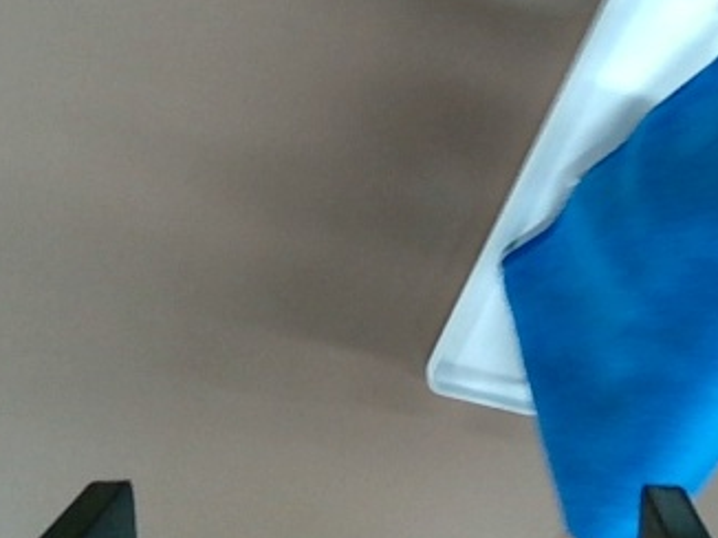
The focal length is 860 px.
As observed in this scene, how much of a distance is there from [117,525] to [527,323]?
0.726ft

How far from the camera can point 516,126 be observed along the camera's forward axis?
36.0 cm

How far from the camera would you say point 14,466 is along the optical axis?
424 mm

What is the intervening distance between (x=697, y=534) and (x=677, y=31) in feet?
0.863

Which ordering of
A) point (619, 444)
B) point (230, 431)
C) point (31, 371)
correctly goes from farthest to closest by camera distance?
point (230, 431), point (31, 371), point (619, 444)

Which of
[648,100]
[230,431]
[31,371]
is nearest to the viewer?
[648,100]

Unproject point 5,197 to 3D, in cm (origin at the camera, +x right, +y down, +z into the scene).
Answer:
(-14.1, -3.0, 35.7)

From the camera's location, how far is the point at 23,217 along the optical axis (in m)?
0.362

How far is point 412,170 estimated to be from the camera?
14.43 inches

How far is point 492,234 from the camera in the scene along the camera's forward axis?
380 millimetres

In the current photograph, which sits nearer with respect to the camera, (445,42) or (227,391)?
(445,42)

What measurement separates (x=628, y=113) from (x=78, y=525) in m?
0.287

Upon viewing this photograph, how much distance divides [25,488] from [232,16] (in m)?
0.252

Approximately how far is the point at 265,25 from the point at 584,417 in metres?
0.190

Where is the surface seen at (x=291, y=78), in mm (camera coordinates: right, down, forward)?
(-26, -77, 342)

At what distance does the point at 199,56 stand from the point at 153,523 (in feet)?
0.804

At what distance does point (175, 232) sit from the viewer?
0.372 m

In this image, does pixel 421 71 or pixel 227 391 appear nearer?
pixel 421 71

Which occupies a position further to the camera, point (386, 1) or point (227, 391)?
point (227, 391)

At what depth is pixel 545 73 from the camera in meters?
0.350

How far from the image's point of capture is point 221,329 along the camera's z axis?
1.304 ft

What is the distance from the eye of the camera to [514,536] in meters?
0.486

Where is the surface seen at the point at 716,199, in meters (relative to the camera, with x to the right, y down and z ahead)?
(0.115, -0.022, 0.263)
